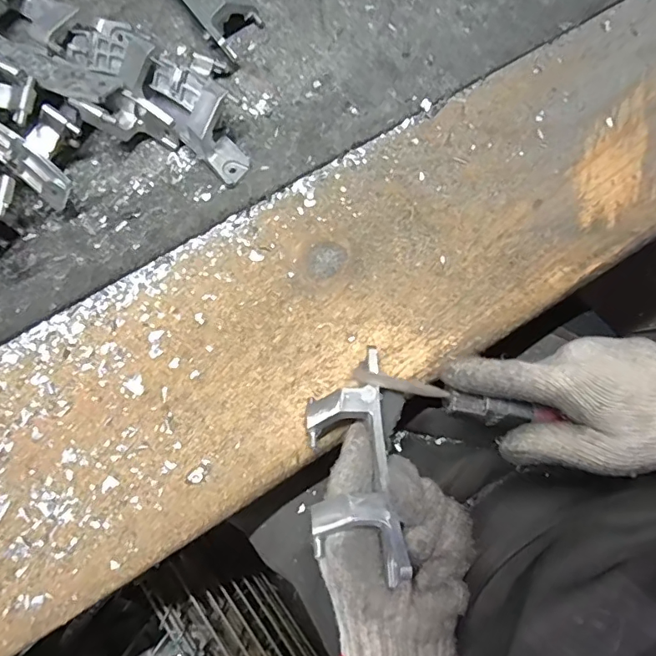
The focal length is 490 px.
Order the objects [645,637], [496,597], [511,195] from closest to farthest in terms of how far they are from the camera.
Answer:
[645,637] < [496,597] < [511,195]

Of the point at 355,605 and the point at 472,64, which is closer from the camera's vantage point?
the point at 355,605

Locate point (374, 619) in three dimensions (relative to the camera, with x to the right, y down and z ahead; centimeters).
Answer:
(2.7, 16.8, 28.1)

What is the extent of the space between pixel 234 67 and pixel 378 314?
25.9 cm

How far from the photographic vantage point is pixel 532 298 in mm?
393

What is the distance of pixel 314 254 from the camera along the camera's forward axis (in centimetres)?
39.5

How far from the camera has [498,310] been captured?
0.390 m

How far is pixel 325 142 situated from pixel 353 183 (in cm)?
4.2

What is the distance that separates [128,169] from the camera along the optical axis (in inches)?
16.37

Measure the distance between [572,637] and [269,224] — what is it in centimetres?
34.6

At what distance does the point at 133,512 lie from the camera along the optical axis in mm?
349

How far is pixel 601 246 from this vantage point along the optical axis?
401 millimetres

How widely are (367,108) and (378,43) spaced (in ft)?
0.248

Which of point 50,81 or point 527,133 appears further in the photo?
point 527,133

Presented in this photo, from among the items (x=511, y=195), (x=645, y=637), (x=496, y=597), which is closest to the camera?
(x=645, y=637)

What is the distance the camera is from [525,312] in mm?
391

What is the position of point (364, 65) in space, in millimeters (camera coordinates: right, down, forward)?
(33, -236, 440)

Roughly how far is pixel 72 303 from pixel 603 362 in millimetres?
387

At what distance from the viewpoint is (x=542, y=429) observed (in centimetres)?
32.6

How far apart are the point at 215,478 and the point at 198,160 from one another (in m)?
0.260

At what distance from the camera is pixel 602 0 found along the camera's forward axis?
1.479ft

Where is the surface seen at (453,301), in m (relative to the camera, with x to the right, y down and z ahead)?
(0.100, -0.021, 0.390)

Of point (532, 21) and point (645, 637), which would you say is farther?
point (532, 21)
